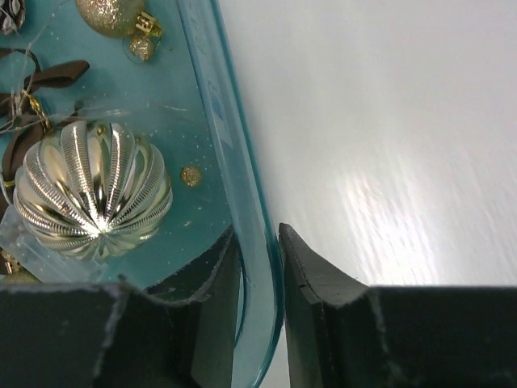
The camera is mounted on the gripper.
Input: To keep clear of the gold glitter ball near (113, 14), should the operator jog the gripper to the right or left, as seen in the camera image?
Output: right
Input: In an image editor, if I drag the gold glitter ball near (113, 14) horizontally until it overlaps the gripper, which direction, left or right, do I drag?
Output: right
